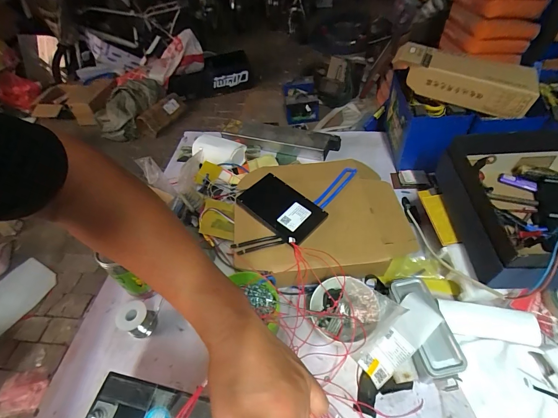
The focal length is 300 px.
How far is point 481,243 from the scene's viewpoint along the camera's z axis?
624mm

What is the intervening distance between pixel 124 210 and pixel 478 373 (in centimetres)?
54.8

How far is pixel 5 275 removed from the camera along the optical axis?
1.545 meters

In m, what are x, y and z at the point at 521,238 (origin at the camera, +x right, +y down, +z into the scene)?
(0.408, 0.049, 0.507)

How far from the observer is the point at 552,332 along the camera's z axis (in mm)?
485

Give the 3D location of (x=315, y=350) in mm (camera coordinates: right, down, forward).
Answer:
(63, 244, 521)

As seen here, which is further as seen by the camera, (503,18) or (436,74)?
(503,18)

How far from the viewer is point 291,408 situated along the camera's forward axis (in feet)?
0.812

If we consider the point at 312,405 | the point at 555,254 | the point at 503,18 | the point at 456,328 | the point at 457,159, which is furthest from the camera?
the point at 503,18

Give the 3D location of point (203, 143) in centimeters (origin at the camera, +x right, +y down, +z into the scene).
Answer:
(-20.2, -17.7, 81.3)

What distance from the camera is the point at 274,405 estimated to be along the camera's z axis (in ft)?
0.804

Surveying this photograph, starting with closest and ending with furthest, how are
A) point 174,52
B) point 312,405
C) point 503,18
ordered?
point 312,405 < point 503,18 < point 174,52

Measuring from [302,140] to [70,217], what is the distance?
61.2 centimetres

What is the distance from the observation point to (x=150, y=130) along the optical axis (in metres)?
2.209

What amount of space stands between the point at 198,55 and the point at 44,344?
2043 millimetres

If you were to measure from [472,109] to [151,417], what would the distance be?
75.0 cm

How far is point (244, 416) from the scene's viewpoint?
0.251 metres

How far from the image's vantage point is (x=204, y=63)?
7.527 ft

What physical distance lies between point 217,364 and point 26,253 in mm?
1914

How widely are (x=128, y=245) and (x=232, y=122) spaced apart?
0.698 metres

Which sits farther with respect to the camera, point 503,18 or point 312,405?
point 503,18

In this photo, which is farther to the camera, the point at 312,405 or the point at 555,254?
the point at 555,254

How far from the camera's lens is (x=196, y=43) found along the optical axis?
254.0 cm
